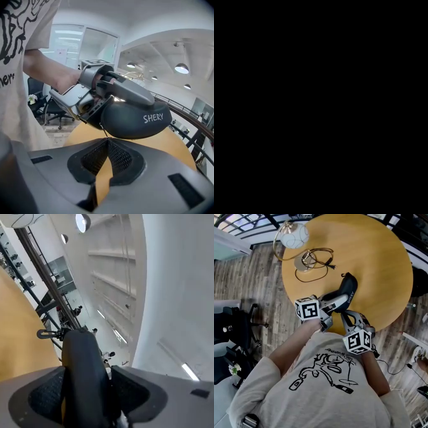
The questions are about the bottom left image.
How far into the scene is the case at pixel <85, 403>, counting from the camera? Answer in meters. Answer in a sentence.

From where the picture was taken, the case at pixel <85, 403> is about 0.07 meters away.

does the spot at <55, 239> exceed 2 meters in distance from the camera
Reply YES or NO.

YES

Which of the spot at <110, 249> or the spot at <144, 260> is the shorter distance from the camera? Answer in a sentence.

Between the spot at <110, 249> and the spot at <144, 260>, the one that comes first in depth is the spot at <144, 260>.

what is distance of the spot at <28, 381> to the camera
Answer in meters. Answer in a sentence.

The distance between the lens and the spot at <28, 381> is 0.04 meters.

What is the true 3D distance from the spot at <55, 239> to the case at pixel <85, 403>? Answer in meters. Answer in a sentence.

Between the spot at <55, 239> and the case at pixel <85, 403>, the distance is 6.49 meters.

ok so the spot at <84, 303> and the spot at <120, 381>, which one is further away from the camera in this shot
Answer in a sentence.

From the camera's viewpoint, the farther of the spot at <84, 303> and the spot at <120, 381> is the spot at <84, 303>.

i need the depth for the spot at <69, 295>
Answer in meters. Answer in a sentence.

Along the camera's viewing axis, the spot at <69, 295> is 5.70 meters out.

